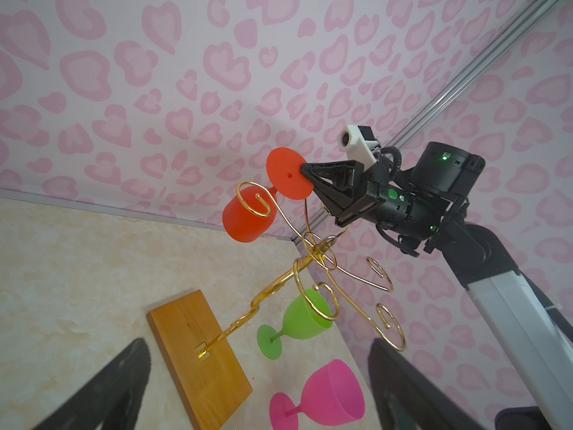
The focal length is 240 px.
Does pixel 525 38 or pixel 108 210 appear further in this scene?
pixel 525 38

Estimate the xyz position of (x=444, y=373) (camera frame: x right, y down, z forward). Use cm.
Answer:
(41.6, 39.9, 70.5)

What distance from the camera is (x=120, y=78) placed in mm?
365

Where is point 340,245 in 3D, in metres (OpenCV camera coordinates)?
(0.195, 0.108, 0.935)

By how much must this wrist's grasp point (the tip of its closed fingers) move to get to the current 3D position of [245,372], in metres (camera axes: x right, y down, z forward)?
(-0.075, 0.253, 0.396)

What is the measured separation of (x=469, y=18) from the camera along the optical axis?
63.8 centimetres

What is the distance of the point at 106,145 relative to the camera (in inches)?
16.69

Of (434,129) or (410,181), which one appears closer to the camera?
(410,181)

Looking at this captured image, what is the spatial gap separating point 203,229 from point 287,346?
36.6 cm

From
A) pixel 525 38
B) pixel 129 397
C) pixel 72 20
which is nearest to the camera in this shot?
pixel 129 397

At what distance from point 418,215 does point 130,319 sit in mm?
487

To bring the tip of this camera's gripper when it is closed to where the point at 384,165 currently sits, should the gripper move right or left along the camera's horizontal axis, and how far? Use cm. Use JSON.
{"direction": "right", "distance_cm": 13.7}

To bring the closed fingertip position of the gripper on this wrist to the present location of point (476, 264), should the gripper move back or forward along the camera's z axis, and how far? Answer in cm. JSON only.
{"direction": "forward", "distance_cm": 22.8}

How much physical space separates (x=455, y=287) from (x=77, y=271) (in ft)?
2.930

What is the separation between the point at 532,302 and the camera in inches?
12.06

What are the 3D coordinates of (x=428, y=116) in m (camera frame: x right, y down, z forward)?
(0.426, -0.279, 0.796)

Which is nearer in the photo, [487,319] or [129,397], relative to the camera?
[129,397]

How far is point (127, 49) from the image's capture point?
1.139ft

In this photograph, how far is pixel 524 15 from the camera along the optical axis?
27.18 inches

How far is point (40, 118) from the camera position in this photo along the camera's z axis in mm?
344

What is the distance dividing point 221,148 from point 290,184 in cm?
29.8

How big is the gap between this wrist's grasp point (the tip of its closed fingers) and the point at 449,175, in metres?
0.346

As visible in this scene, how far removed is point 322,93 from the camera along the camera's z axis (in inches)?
23.30

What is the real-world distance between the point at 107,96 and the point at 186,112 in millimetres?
135

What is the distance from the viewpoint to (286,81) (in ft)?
1.713

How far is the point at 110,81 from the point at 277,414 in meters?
0.649

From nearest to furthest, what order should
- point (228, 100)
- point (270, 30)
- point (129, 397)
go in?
point (129, 397) < point (270, 30) < point (228, 100)
